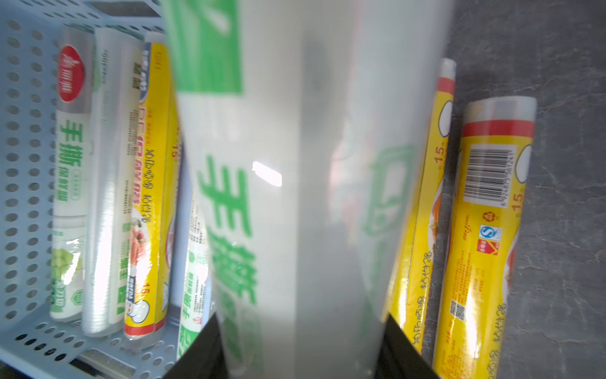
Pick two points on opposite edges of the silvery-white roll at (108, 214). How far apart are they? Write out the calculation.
Physical size ~ 30.0 cm
Endpoints: (102, 335), (119, 32)
Size in pixels = sqrt((119 - 102)**2 + (335 - 32)**2) = 303 px
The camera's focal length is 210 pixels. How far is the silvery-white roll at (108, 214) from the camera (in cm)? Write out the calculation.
Distance = focal length * physical size / size in pixels = 210 * 30.0 / 303 = 20.8 cm
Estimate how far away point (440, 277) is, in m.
0.192
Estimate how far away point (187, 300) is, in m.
0.198
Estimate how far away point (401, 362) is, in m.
0.062
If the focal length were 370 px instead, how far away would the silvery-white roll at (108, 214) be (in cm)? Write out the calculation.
Distance = focal length * physical size / size in pixels = 370 * 30.0 / 303 = 36.6 cm
